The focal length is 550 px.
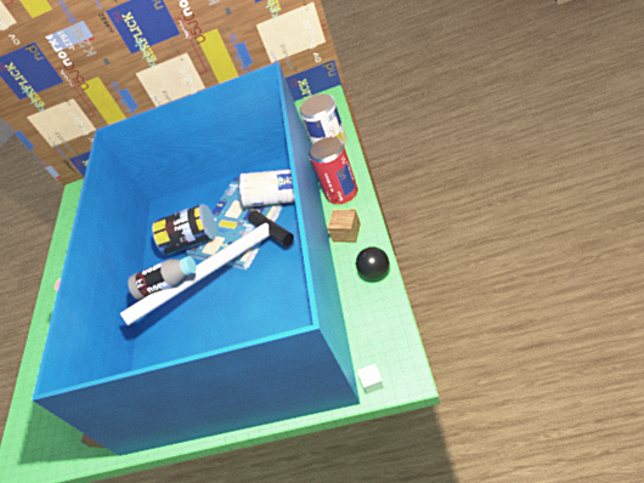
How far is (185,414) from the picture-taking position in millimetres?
775

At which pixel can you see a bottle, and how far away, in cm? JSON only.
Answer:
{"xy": [161, 277], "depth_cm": 89.8}

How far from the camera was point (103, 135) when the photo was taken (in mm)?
1099

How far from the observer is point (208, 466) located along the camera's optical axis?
153.4 centimetres

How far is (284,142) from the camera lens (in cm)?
118.2

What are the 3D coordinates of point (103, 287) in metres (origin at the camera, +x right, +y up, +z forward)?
(-0.387, -0.081, 0.944)

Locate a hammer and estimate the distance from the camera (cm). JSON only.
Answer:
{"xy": [213, 263], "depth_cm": 96.7}

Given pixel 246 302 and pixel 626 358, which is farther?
pixel 626 358

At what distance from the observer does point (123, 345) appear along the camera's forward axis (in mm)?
954

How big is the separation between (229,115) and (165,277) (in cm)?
38.8

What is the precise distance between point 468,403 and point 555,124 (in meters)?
1.058

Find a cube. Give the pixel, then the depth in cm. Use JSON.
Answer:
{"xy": [344, 226], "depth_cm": 97.8}

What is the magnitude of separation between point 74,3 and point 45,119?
0.306 m

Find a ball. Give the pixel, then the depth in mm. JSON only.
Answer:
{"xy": [372, 262], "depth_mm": 903}

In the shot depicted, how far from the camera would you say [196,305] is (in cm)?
101.2

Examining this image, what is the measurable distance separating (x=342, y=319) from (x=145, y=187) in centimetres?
60.2

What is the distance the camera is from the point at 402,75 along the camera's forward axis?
2.415m

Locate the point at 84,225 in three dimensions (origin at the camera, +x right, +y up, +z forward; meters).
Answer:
(-0.420, 0.029, 0.937)

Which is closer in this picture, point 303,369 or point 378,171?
point 303,369

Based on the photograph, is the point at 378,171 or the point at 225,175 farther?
the point at 378,171

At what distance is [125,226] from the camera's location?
1093mm
